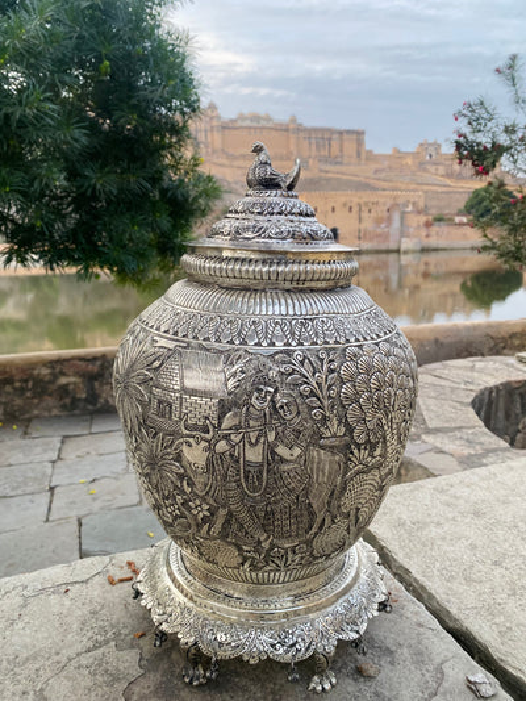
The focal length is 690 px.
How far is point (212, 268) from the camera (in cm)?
59.9
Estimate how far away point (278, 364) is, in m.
0.55
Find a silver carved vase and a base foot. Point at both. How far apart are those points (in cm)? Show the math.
Silver carved vase: pixel (264, 434), depth ≈ 54.4 cm
Base foot: pixel (261, 616), depth ≈ 62.7 cm
Difference in the image plane ≈ 17.4 cm
Depth difference = 62.7 − 54.4 = 8.3 cm
Total distance = √(difference in the image plane² + depth difference²) = √(17.4² + 8.3²) = 19.3 cm
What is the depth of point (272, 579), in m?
0.62
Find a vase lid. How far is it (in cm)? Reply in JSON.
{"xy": [270, 237], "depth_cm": 59.4}
